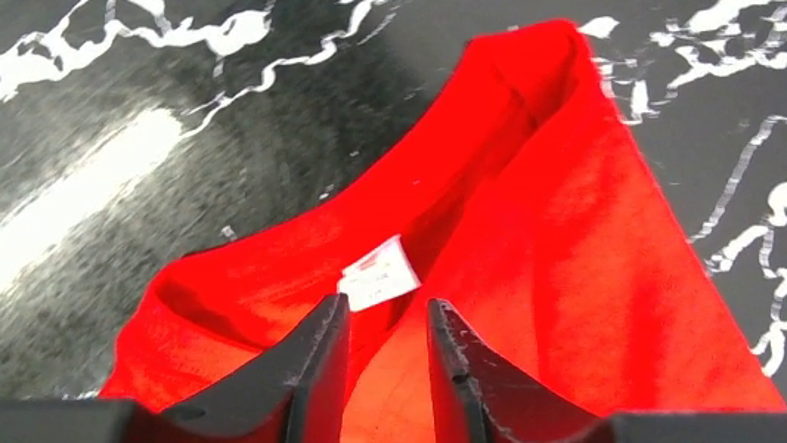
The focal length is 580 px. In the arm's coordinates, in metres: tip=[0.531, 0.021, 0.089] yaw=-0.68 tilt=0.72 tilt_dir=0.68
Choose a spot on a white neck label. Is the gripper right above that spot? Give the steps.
White neck label: pixel (374, 278)
Going straight down, the gripper lands at: (357, 266)
Gap right in the image ≈ 0.006 m
Gap up in the image ≈ -0.004 m
Image right, in the arm's axes = (cos(yaw), sin(yaw)) = (cos(-0.68), sin(-0.68)) = (0.778, -0.629)
Image up, in the arm's axes = (-sin(yaw), cos(yaw)) = (0.629, 0.778)
Move = gap right × image right + gap up × image up = 0.006 × (0.778, -0.629) + (-0.004) × (0.629, 0.778) = (0.002, -0.007) m
New position = tip + move = (0.531, 0.021) + (0.002, -0.007) = (0.533, 0.014) m
Length of the move = √(0.002² + (-0.007)²) = 0.007 m
Lined up (within 0.02 m)? 0.007 < 0.02, so yes
